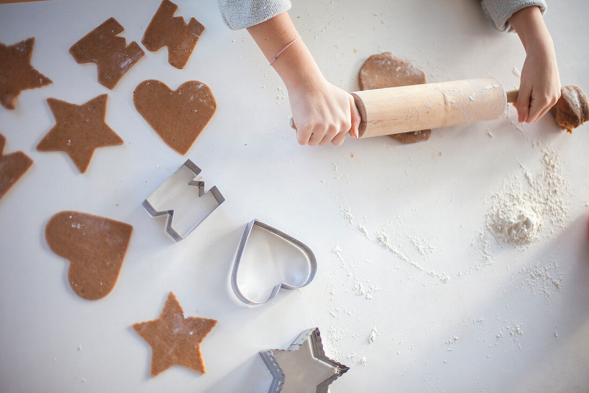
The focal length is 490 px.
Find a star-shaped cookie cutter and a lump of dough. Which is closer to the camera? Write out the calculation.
Star-shaped cookie cutter: at (302, 365), depth ~ 46.2 cm
Lump of dough: at (392, 78), depth ~ 53.2 cm
Depths: 46.2 < 53.2
Closer: star-shaped cookie cutter
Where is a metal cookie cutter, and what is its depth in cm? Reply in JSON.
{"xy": [281, 284], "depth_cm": 46.8}
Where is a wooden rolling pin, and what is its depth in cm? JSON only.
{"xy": [427, 106], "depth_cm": 49.3}
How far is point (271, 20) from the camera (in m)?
0.451
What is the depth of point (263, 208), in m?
0.492
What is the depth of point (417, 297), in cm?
51.3
